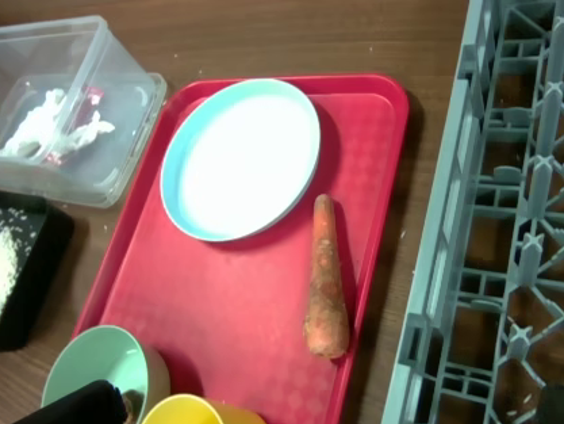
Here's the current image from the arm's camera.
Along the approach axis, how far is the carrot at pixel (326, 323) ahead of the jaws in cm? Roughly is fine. about 21cm
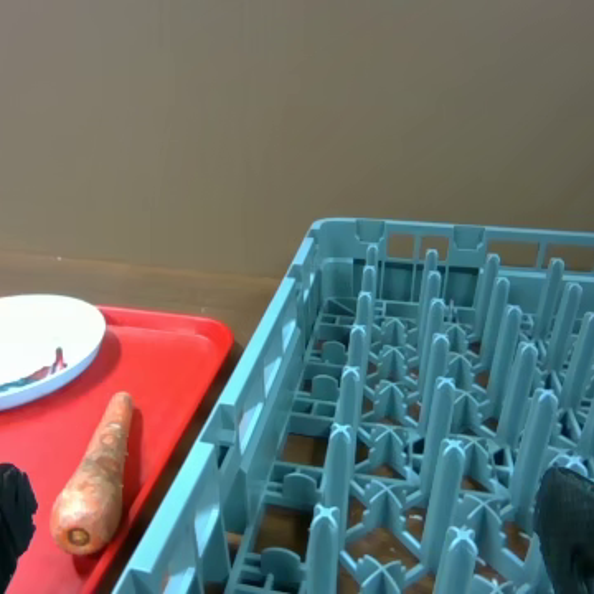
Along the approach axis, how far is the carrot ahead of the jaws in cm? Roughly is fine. about 14cm
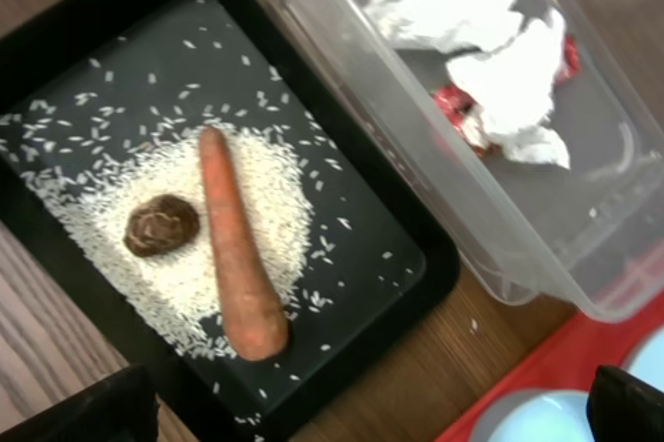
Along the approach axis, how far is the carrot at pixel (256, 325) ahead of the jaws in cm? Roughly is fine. about 13cm
